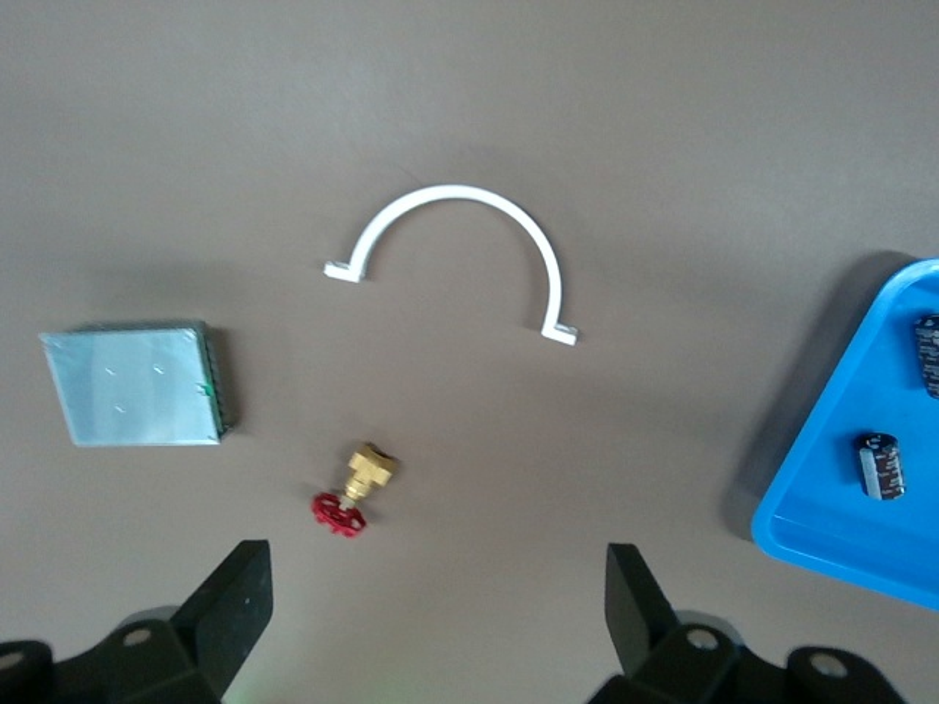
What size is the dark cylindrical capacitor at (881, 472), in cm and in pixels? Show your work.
True span ~ 5.3 cm
Endpoints: (874, 433), (887, 500)
Span in the image = sqrt((887 - 874)**2 + (500 - 433)**2) = 68 px
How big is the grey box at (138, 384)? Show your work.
True span ~ 13.2 cm
Endpoints: (57, 389), (215, 381)
Span in the image = sqrt((215 - 57)**2 + (389 - 381)**2) = 158 px
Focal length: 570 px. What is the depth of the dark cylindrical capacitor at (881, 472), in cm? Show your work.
Depth = focal length * true span / span in the image = 570 * 5.3 / 68 = 44.4 cm
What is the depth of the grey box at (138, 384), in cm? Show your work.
Depth = focal length * true span / span in the image = 570 * 13.2 / 158 = 47.6 cm
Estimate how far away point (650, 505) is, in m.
0.500
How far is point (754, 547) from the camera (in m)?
0.506
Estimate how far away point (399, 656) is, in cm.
57.2
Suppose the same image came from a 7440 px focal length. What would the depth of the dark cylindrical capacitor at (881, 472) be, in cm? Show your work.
Depth = focal length * true span / span in the image = 7440 * 5.3 / 68 = 579.9 cm
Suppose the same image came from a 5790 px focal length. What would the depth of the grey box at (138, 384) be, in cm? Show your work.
Depth = focal length * true span / span in the image = 5790 * 13.2 / 158 = 483.7 cm
